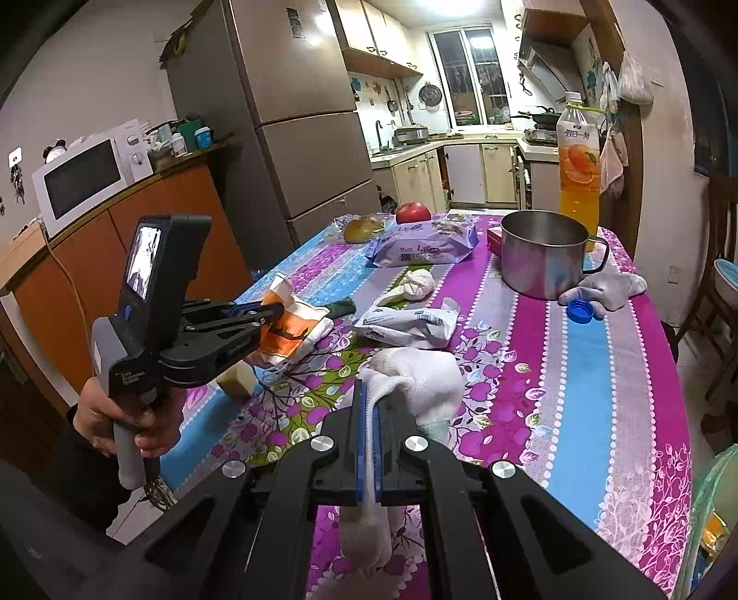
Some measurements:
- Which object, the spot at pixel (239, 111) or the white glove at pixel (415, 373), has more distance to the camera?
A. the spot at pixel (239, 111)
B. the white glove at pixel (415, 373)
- A
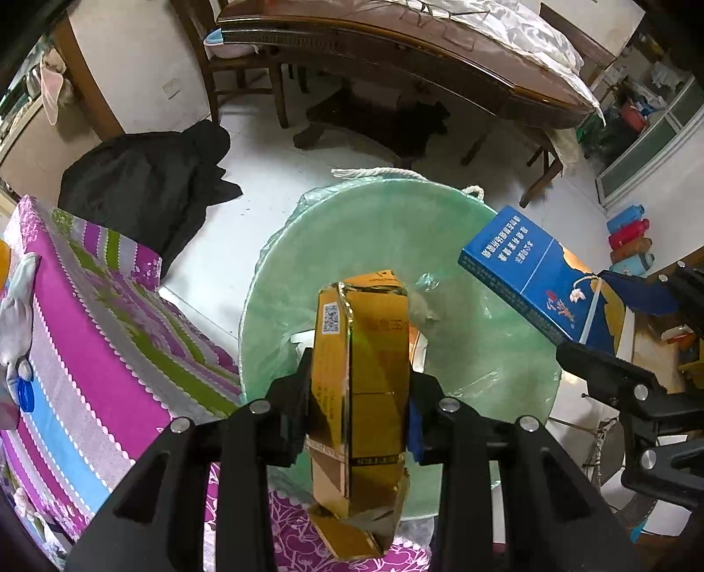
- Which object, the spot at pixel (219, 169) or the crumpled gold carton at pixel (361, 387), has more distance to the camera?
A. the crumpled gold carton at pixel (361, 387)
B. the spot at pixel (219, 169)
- B
